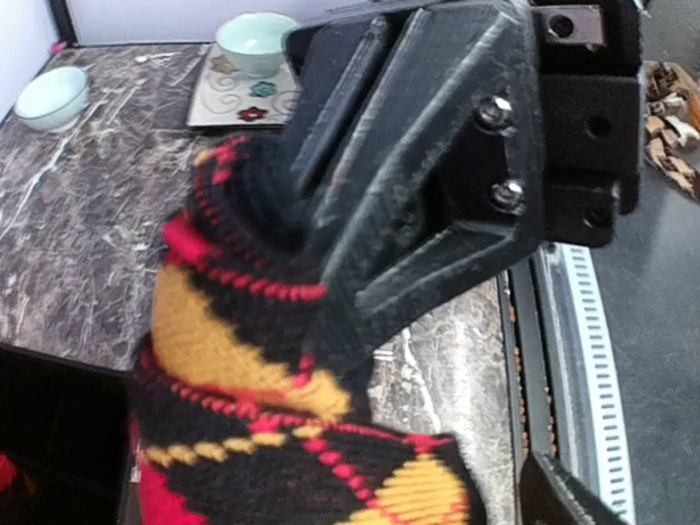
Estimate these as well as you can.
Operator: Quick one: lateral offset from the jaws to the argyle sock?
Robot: left 0.014 m
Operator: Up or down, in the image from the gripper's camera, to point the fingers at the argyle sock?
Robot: up
